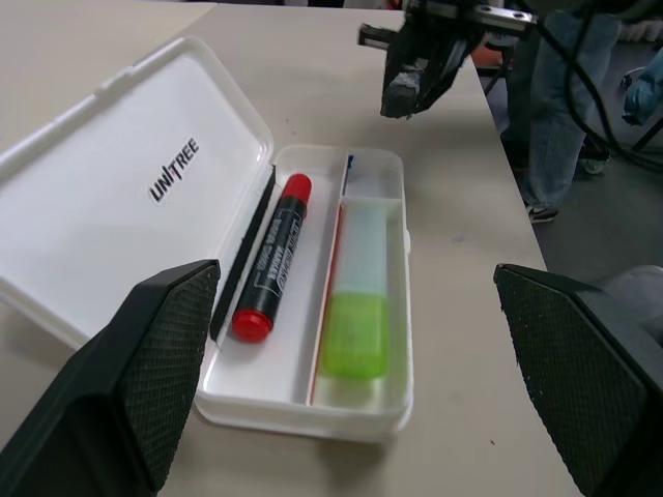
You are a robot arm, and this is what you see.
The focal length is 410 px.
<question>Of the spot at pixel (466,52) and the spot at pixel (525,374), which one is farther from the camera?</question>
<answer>spot at pixel (466,52)</answer>
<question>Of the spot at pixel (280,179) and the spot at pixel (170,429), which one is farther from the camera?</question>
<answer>spot at pixel (280,179)</answer>
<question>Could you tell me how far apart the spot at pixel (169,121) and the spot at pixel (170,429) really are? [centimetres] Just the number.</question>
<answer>18.9</answer>
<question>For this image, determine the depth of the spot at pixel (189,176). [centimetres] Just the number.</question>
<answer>22.5</answer>
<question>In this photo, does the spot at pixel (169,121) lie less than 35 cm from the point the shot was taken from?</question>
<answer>yes</answer>
